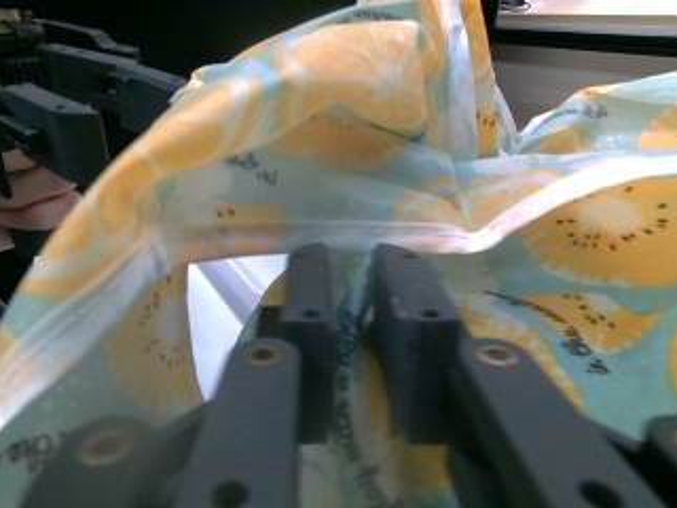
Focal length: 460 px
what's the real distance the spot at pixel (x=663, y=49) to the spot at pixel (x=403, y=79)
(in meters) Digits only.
1.184

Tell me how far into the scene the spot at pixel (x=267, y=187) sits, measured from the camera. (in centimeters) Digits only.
10.8

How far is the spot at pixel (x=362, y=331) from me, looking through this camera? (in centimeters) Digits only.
9.7

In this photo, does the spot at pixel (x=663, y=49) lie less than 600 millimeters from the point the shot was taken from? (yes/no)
no

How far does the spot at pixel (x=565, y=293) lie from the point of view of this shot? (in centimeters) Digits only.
14.6

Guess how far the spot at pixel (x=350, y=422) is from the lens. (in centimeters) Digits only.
8.9

